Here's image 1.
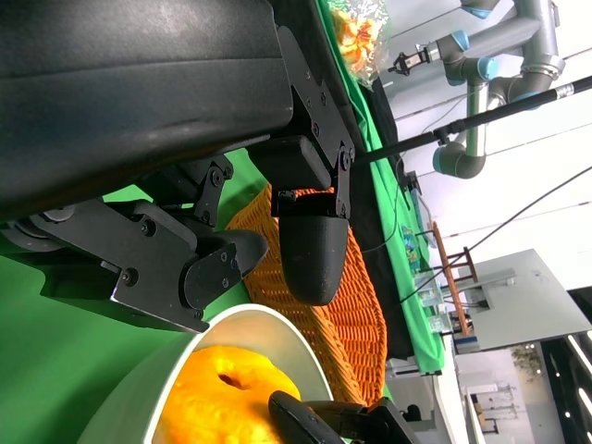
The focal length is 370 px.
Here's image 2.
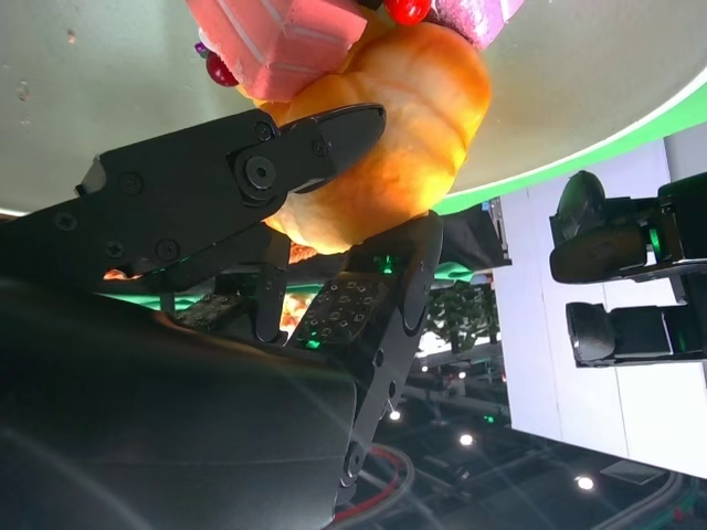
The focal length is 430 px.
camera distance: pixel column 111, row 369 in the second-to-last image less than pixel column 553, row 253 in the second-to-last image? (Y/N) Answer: Y
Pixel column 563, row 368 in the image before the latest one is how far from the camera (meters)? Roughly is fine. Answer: 4.4
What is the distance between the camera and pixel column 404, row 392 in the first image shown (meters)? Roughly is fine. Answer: 2.1
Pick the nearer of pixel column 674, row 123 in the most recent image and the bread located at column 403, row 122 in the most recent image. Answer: bread located at column 403, row 122 in the most recent image
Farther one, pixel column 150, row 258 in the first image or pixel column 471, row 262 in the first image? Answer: pixel column 471, row 262 in the first image
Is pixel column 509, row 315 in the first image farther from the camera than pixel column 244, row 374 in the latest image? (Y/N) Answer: Y
